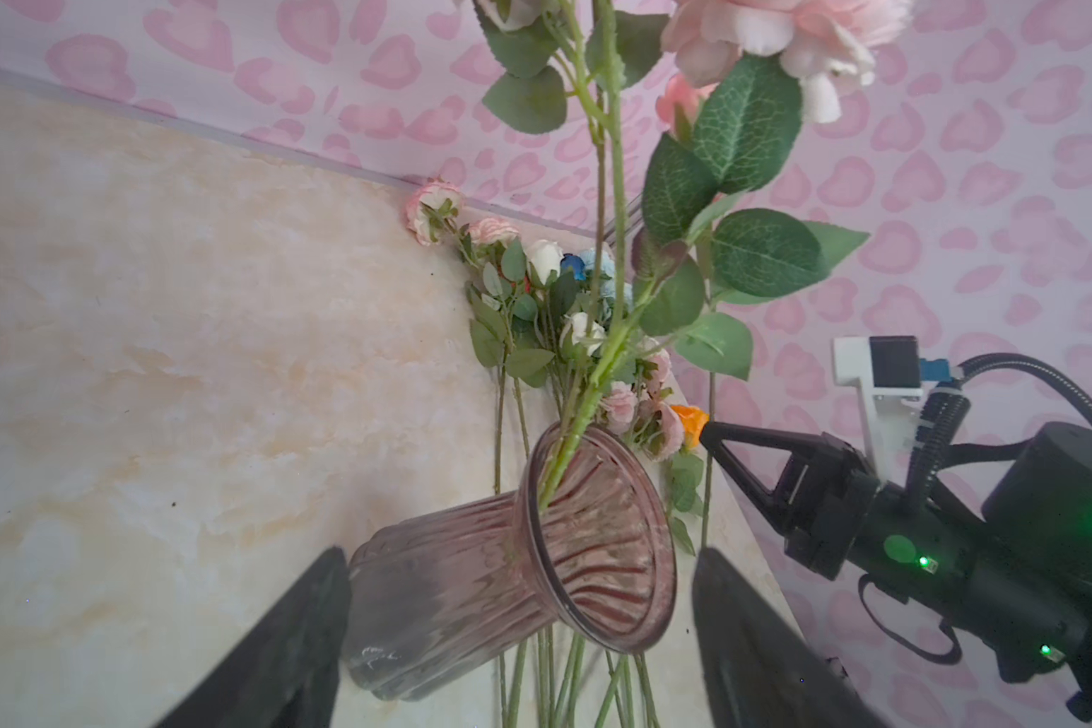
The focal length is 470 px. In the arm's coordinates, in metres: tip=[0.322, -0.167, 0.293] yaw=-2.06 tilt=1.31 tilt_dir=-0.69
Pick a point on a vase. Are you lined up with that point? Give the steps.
Vase: pixel (466, 576)
Going straight down, the gripper lands at: (184, 724)
Error right in the image ≈ 0.087 m
Error up in the image ≈ 0.052 m
Image right, in the arm's axes = (cos(yaw), sin(yaw)) = (cos(-2.06), sin(-2.06)) = (-0.470, -0.883)
Image up, in the arm's axes = (-sin(yaw), cos(yaw)) = (0.883, -0.470)
Move = error right × image right + error up × image up = 0.087 × (-0.470, -0.883) + 0.052 × (0.883, -0.470) = (0.005, -0.101) m
Goal = tip + move = (0.322, -0.167) + (0.005, -0.101) = (0.327, -0.268) m
Distance to move = √(0.005² + (-0.101)²) = 0.101 m
Lined up (within 0.02 m)? 0.101 ≥ 0.02, so no
